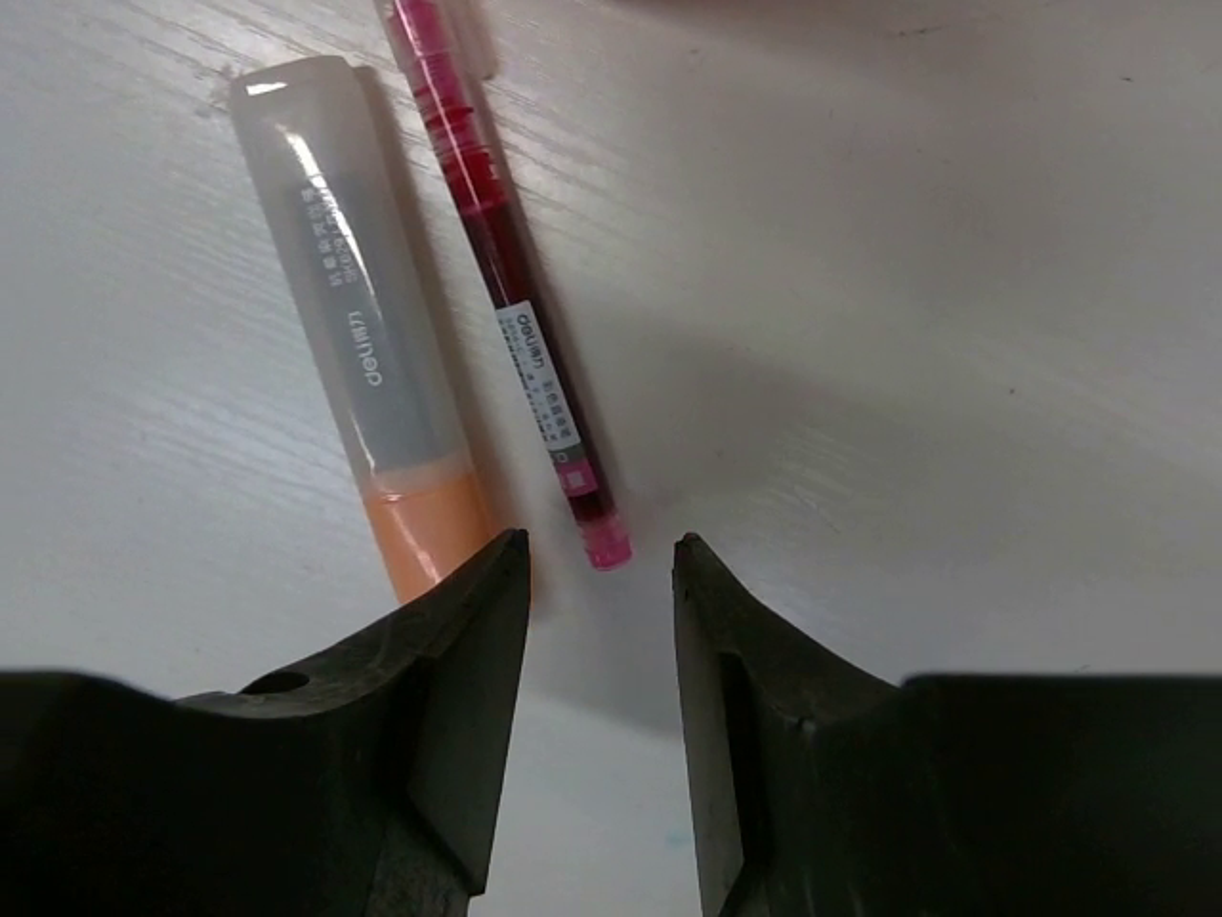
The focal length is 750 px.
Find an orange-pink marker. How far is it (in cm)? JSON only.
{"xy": [302, 123], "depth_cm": 13.1}
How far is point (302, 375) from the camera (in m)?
0.154
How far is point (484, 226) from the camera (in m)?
0.135
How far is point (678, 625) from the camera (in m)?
0.137
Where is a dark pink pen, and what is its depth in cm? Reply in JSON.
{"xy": [417, 29], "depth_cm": 12.4}
